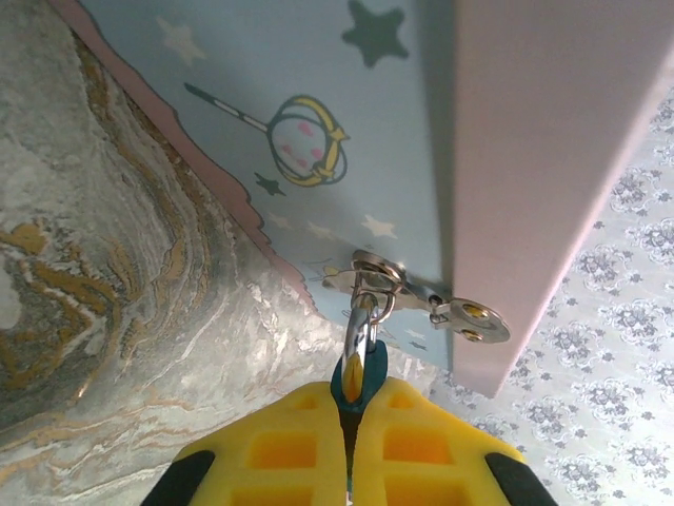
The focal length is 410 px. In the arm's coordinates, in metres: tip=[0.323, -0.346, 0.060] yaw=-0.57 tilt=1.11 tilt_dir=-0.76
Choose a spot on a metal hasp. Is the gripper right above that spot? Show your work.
Metal hasp: pixel (374, 276)
Where the gripper would land: (199, 342)
Error right in the picture ~ 0.012 m
Error up in the picture ~ 0.030 m
Picture right, in the arm's axes = (cos(yaw), sin(yaw)) = (cos(-0.57), sin(-0.57)) = (0.842, -0.540)
Picture up, in the arm's axes = (-sin(yaw), cos(yaw)) = (0.540, 0.842)
Move = error right * picture right + error up * picture up = 0.012 * (0.842, -0.540) + 0.030 * (0.540, 0.842) = (0.026, 0.019) m
Target = tip + move = (0.323, -0.346) + (0.026, 0.019) = (0.349, -0.327) m
Length of the move = sqrt(0.026**2 + 0.019**2) = 0.032 m
Lined up (within 0.02 m)? 0.032 >= 0.02, so no
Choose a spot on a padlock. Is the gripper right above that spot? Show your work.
Padlock: pixel (359, 374)
Where the gripper would land: (199, 342)
Error right in the picture ~ 0.001 m
Error up in the picture ~ 0.014 m (measured in the arm's xy plane; from this camera angle, the point appears below the landing spot)
Picture right, in the arm's axes = (cos(yaw), sin(yaw)) = (cos(-0.57), sin(-0.57)) = (0.842, -0.540)
Picture up, in the arm's axes = (-sin(yaw), cos(yaw)) = (0.540, 0.842)
Move = error right * picture right + error up * picture up = 0.001 * (0.842, -0.540) + 0.014 * (0.540, 0.842) = (0.008, 0.011) m
Target = tip + move = (0.323, -0.346) + (0.008, 0.011) = (0.331, -0.335) m
Length of the move = sqrt(0.008**2 + 0.011**2) = 0.014 m
Lined up (within 0.02 m)? 0.014 < 0.02, so yes
